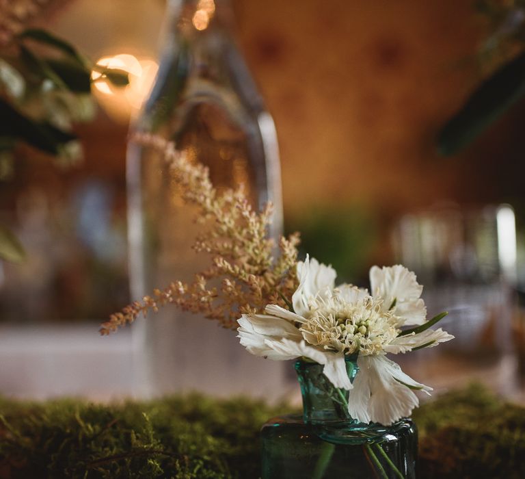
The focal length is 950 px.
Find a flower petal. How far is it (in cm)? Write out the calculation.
Location: (318, 357)
Opposite edges: (268, 340), (351, 383)
Size in the image = √((351 - 268)² + (383 - 340)²) = 93 px
Physical size ≈ 2.6 cm
Depth = focal length · physical size / size in the image = 950 · 2.6 / 93 = 26.6 cm
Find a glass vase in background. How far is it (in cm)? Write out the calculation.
Location: (465, 293)
Opposite edges: (452, 205), (476, 380)
Size in the image = √((476 - 452)² + (380 - 205)²) = 177 px
Physical size ≈ 11.7 cm
Depth = focal length · physical size / size in the image = 950 · 11.7 / 177 = 62.8 cm
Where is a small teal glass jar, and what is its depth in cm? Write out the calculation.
Location: (335, 437)
Opposite edges: (264, 425), (415, 452)
Size in the image = √((415 - 264)² + (452 - 425)²) = 153 px
Physical size ≈ 4.7 cm
Depth = focal length · physical size / size in the image = 950 · 4.7 / 153 = 29.2 cm
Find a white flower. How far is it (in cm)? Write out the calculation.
Location: (350, 334)
Opposite edges: (243, 316), (450, 339)
Size in the image = √((450 - 243)² + (339 - 316)²) = 208 px
Physical size ≈ 6.2 cm
Depth = focal length · physical size / size in the image = 950 · 6.2 / 208 = 28.3 cm
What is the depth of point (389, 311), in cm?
29.2
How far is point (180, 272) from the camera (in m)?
0.56
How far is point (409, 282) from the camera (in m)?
0.30
